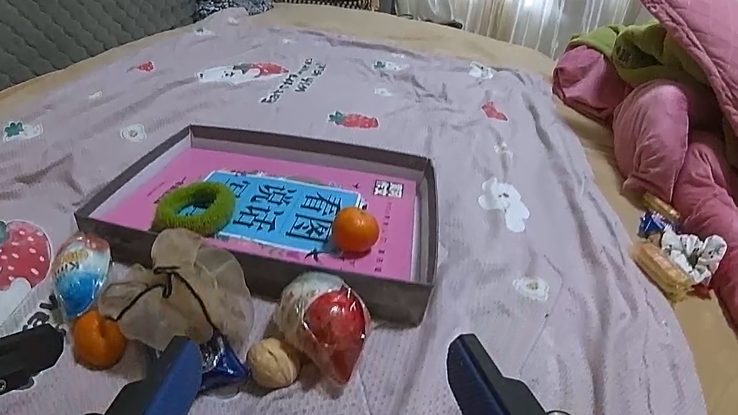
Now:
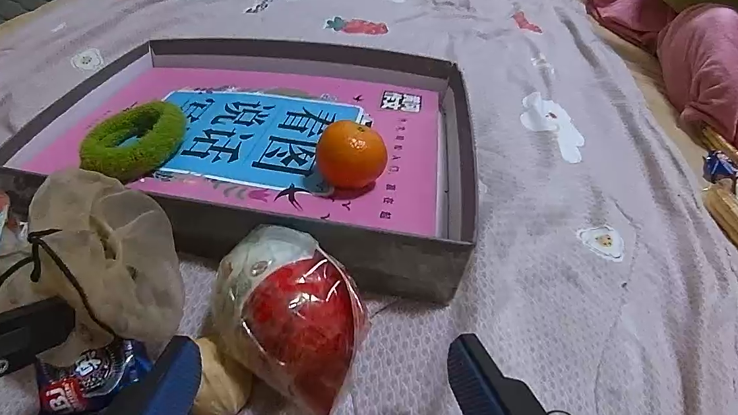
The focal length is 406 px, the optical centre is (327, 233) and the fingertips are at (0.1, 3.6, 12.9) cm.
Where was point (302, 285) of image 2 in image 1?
[336, 302]
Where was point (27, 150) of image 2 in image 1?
[105, 206]
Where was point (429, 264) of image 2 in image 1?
[406, 297]
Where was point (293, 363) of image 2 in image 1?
[332, 345]
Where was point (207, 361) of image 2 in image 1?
[274, 350]
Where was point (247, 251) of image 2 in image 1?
[302, 284]
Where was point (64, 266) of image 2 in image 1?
[192, 289]
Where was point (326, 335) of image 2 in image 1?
[350, 329]
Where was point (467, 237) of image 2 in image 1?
[431, 281]
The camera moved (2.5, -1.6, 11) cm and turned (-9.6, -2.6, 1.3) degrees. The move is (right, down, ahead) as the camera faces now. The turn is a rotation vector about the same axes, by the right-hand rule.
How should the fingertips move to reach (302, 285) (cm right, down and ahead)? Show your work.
In image 1: (336, 302)
Lens distortion: small
Corrected for the turn = (336, 302) rotated by (9.6, 2.6, -1.3) degrees = (355, 233)
Disparity in x = 355 - 302 = 53 px
Pixels from centre = 355 - 327 = 28 px
Depth = (focal length × move right - pixels from centre × move ahead) / disparity = (406 × 2.5 - 28 × 11) / 53 = (1015 - 308) / 53 = 707 / 53 = 13.3 cm
Right of the camera = (x - centre x) × depth / focal length = (302 - 327) × 13.3 / 406 = -0.8 cm
Down from the camera = (y - centre y) × depth / focal length = (285 - 233) × 13.3 / 406 = 1.7 cm
From the fingertips = (right, down, depth) - fingertips = (-0.8, 1.7, 13.3) - (0.1, 3.6, 12.9) = (-0.9, -1.9, 0.4) cm
If I closed now, would that point be between the fingertips? maybe
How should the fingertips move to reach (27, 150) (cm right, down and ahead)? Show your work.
In image 1: (105, 206)
Lens distortion: too large to triangulate
Estimated depth ≈ 23.7 cm
Right of the camera ≈ -22.4 cm
Down from the camera ≈ -6.3 cm
From the fingertips = (right, down, depth) - fingertips = (-22.4, -6.3, 23.7) - (0.1, 3.6, 12.9) = (-22.5, -9.9, 10.8) cm
If I closed now, would that point be between the fingertips? no
